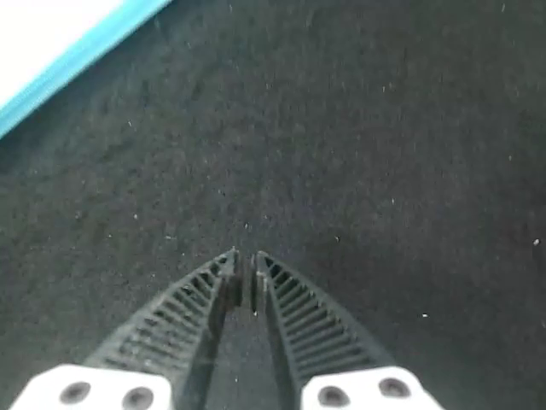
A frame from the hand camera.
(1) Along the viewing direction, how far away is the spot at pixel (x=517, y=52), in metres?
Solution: 0.188 metres
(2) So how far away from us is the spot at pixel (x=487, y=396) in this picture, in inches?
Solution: 6.3 inches
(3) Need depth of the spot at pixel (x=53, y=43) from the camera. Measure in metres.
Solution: 0.200 metres
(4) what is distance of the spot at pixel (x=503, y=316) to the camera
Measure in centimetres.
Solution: 16.5 centimetres
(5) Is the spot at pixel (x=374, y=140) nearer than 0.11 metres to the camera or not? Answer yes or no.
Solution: No
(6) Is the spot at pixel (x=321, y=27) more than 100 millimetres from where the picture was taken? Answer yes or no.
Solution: Yes
